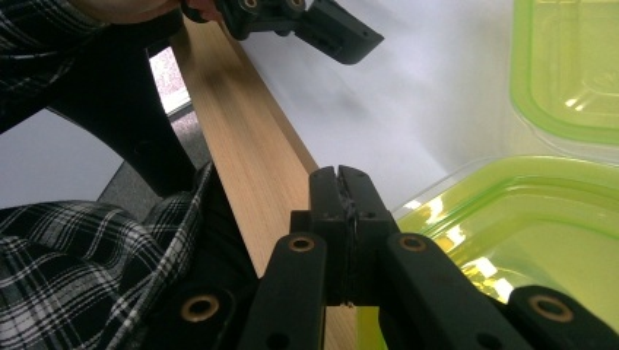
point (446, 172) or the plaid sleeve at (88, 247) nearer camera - point (446, 172)
